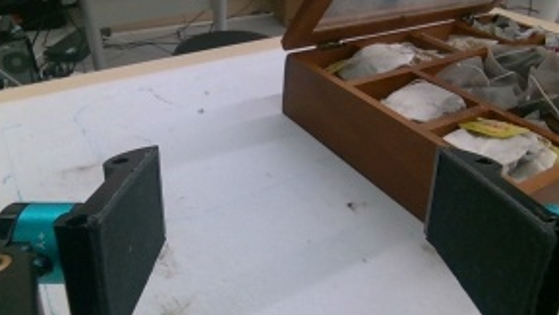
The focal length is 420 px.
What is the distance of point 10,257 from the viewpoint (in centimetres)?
6.5

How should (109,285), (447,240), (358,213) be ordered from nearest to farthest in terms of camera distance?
(109,285) < (447,240) < (358,213)

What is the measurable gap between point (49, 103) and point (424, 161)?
0.982 ft

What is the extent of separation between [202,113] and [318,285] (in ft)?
0.622

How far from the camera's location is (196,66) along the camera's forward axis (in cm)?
42.2

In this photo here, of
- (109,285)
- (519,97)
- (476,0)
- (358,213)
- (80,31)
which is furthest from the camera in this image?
(80,31)

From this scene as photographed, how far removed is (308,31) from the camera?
0.321 metres

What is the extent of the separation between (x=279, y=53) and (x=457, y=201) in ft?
1.282

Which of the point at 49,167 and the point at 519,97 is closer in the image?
the point at 49,167

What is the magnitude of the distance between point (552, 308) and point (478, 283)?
0.052 ft

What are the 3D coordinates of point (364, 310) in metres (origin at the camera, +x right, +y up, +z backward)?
(0.040, -0.072, -0.196)

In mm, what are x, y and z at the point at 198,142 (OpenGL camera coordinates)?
(-60, 11, -307)

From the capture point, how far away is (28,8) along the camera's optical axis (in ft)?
7.686

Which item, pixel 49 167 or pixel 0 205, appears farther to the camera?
pixel 49 167

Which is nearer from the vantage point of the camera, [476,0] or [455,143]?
[455,143]

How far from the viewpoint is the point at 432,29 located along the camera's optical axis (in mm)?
396

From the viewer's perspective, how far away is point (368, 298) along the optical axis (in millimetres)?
202

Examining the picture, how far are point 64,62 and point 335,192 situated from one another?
210.2 cm

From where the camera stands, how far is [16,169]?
268 millimetres

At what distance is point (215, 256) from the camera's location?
8.54 inches

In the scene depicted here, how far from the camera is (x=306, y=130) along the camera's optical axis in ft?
1.065

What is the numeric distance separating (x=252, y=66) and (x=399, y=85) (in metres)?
0.174

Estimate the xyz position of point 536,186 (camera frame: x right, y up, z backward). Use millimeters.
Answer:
(120, -14, -200)
